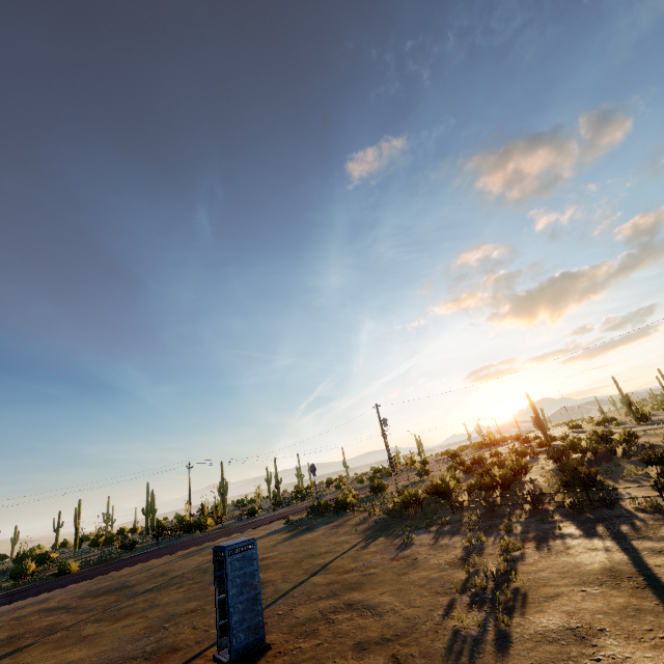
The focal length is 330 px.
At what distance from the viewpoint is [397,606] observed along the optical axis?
1007 cm

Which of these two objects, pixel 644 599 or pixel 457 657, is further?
pixel 644 599

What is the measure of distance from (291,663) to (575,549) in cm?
998

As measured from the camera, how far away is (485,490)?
24.9 m

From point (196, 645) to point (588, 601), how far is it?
36.9ft

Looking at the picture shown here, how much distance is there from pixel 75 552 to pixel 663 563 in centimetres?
7015

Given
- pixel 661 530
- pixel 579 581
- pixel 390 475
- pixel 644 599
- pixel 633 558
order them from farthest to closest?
pixel 390 475
pixel 661 530
pixel 633 558
pixel 579 581
pixel 644 599

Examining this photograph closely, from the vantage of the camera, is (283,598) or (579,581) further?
(283,598)

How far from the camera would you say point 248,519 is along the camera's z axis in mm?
43750

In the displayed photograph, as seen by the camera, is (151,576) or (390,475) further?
(390,475)

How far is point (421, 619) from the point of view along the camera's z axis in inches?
353

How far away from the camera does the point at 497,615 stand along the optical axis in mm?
8047

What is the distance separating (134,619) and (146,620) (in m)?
1.03

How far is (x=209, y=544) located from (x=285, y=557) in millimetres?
14675

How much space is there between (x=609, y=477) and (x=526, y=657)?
20.4 m

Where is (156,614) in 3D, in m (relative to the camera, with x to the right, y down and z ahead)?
(-7.57, 12.17, 14.29)

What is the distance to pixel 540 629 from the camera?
290 inches

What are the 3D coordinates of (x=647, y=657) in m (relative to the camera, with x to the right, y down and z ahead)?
(5.62, 5.79, 5.91)

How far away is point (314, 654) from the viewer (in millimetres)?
8375

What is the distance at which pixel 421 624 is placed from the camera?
8.76 meters

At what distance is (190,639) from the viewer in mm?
10969

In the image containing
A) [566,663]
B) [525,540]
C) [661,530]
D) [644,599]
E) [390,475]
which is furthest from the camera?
[390,475]

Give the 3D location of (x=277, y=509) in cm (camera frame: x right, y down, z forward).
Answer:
(-785, 2564, 4784)
